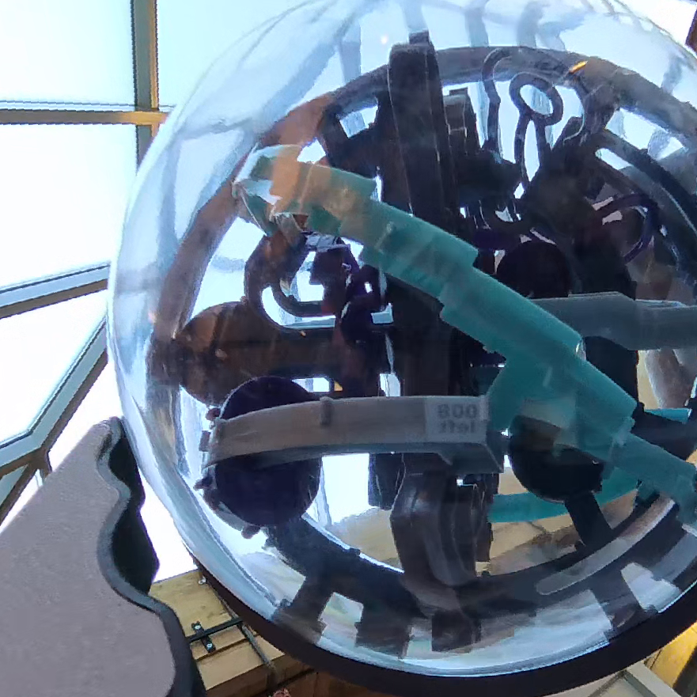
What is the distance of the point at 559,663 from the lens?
0.326 feet

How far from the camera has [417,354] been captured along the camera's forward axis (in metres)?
0.106

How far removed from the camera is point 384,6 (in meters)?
0.130

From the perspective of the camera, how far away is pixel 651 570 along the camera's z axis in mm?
99

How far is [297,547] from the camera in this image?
0.361ft

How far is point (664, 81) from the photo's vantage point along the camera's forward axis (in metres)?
0.118

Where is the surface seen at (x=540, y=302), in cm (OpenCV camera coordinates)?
(3.3, -0.7, 10.3)

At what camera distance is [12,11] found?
3.300m

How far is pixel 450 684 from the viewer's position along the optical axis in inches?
4.03

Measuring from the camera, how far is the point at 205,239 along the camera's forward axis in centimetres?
12.2

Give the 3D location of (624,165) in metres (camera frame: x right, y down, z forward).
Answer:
(0.050, -0.032, 0.112)
